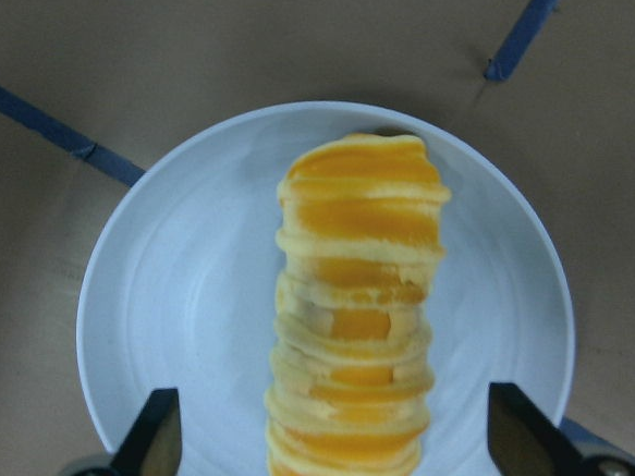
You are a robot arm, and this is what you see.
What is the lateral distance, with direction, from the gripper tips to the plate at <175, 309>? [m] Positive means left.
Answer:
0.064
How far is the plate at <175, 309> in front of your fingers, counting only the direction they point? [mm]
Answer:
68
